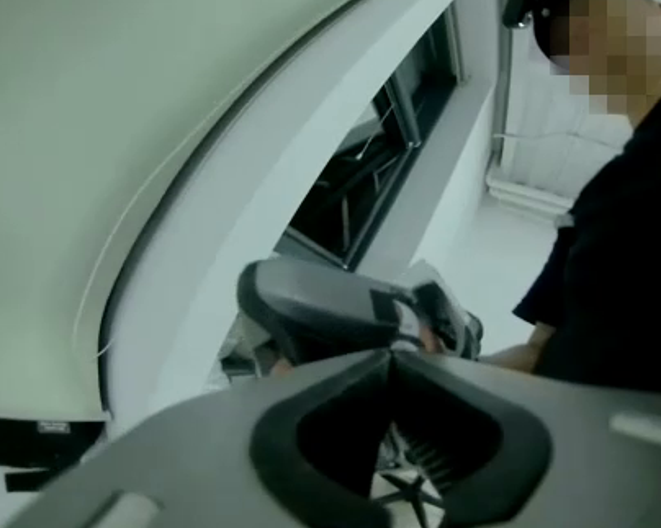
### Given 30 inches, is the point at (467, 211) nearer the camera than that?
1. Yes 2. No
2

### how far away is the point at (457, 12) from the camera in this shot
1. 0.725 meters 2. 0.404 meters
1

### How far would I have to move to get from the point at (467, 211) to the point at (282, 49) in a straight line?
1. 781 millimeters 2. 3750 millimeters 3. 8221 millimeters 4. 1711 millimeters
4

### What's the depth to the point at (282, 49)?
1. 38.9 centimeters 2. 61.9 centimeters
1

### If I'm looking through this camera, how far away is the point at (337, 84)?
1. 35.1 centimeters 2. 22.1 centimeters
1

